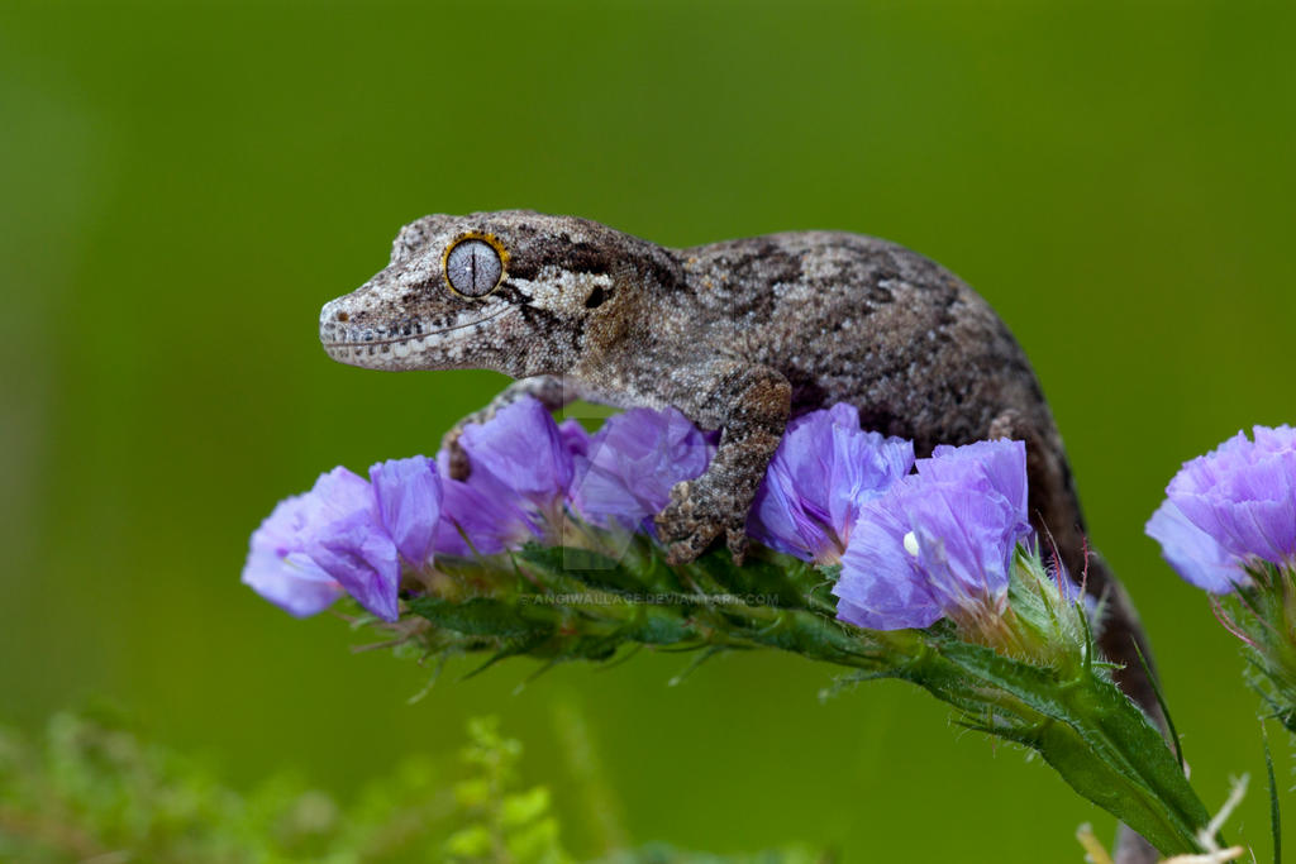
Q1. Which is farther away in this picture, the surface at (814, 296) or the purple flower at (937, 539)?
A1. the surface at (814, 296)

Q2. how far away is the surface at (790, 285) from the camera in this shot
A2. about 12.1 centimetres

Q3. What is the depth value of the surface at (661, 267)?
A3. about 12.1 centimetres

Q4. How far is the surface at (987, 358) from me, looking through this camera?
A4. about 12.1 centimetres

